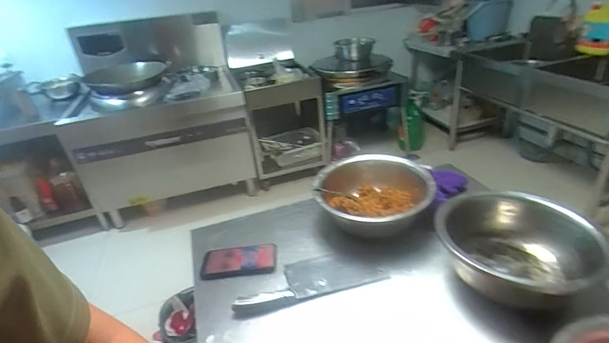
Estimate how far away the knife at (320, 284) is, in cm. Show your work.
Edge pixels: (233, 312), (385, 271)
True size parallel to the image plane: about 32.6 cm
Apparent size = sqrt((385 - 233)^2 + (312 - 271)^2) = 157 px
Focal length: about 350 px
Distance = focal length * true size / apparent size = 350 * 32.6 / 157 = 72.7 cm
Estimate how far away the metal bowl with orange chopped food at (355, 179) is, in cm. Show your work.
Edge pixels: (313, 193), (436, 192)
True size parallel to the image plane: about 30.8 cm
Apparent size = sqrt((436 - 313)^2 + (193 - 192)^2) = 123 px
Distance = focal length * true size / apparent size = 350 * 30.8 / 123 = 87.6 cm
